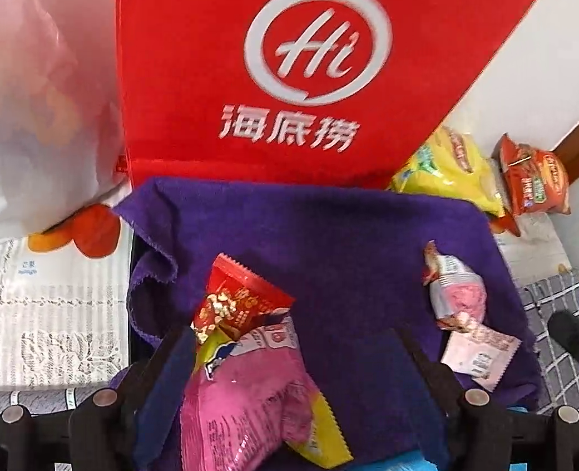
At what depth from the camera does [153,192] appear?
0.753ft

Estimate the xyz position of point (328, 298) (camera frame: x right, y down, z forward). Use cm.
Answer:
(3.0, 4.9, 26.1)

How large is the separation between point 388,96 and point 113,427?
0.23 meters

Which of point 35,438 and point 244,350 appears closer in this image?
point 35,438

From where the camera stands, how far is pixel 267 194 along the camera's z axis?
0.26 metres

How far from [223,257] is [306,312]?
0.08 metres

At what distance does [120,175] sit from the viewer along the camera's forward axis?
26.6cm

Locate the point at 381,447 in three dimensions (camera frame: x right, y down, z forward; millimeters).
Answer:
(55, 127, 171)

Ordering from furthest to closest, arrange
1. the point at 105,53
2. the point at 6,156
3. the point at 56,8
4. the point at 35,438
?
the point at 105,53 > the point at 56,8 > the point at 6,156 > the point at 35,438

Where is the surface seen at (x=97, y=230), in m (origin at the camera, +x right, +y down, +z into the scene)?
(-0.152, -0.004, 0.240)

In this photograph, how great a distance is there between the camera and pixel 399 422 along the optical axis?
0.720 ft

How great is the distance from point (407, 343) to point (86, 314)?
21.0cm

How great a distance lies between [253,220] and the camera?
273 mm

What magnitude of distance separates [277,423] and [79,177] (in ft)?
0.69

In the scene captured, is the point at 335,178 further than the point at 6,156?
Yes

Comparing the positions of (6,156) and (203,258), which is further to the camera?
(203,258)

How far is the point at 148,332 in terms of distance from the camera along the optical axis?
174 mm

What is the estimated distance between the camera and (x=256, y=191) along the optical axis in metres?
0.26

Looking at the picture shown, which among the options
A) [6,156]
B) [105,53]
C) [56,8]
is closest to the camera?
[6,156]

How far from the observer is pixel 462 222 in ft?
1.06

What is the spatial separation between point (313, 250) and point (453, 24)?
199 mm

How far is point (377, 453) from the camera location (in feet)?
0.55

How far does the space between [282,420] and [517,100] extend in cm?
48.2
